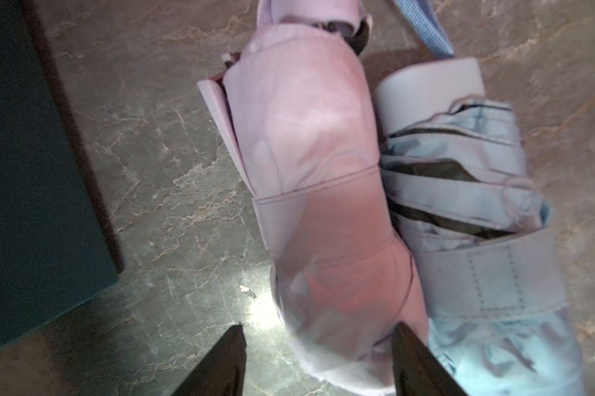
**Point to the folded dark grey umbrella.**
I don't see the folded dark grey umbrella anywhere in the frame.

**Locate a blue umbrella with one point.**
(477,216)

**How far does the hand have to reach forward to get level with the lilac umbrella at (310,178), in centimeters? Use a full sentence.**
Ignoring sideways offset, the lilac umbrella at (310,178) is ahead of the fingertips along the approach axis by 2.4 cm.

